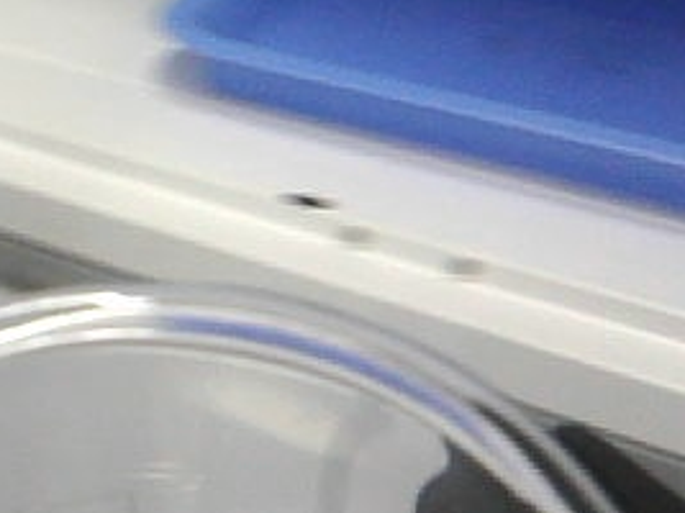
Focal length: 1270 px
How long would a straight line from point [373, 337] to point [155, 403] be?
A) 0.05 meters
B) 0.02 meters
B

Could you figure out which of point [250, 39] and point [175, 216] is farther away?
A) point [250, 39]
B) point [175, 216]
A

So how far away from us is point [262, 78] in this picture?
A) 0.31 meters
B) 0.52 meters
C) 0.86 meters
B

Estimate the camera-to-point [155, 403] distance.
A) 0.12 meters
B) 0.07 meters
A

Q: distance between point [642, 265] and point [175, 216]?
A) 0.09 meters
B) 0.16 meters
B

